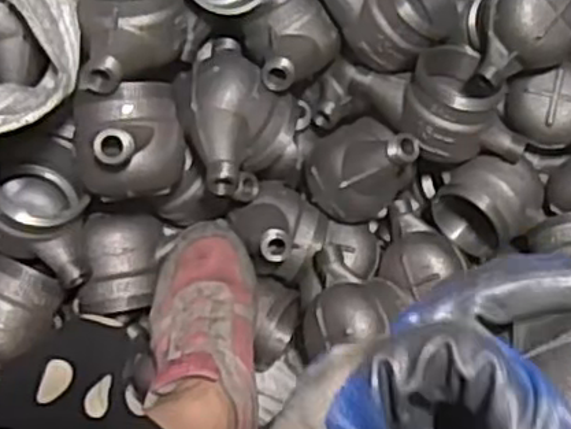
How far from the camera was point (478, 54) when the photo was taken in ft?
2.309

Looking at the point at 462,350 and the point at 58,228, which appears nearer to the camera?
the point at 462,350

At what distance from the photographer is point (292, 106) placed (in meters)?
0.705

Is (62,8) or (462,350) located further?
(62,8)

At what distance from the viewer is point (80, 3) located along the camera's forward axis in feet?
2.162

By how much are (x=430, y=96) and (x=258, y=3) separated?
16.3cm

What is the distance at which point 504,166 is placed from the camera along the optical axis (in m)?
0.705

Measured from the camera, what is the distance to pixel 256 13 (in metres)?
0.694

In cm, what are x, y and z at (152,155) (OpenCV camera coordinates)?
(-9.7, -4.5, 64.2)

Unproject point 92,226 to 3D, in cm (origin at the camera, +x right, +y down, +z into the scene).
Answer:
(-15.7, 0.9, 72.1)

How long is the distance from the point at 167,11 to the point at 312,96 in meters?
0.179

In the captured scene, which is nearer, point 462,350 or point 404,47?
point 462,350

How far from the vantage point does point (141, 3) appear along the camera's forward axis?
64.2 centimetres

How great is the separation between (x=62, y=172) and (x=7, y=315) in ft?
0.393

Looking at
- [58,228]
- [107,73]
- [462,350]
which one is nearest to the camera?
[462,350]

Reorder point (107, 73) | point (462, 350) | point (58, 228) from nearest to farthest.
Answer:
point (462, 350) < point (107, 73) < point (58, 228)

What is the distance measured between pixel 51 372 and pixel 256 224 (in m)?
0.335

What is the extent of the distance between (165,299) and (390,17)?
0.294m

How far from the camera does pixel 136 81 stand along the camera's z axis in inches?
25.57

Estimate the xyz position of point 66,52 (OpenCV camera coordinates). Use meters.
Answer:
(-0.157, -0.119, 0.630)

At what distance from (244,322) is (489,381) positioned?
0.461 m

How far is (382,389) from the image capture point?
25.1cm

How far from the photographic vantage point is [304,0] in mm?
698
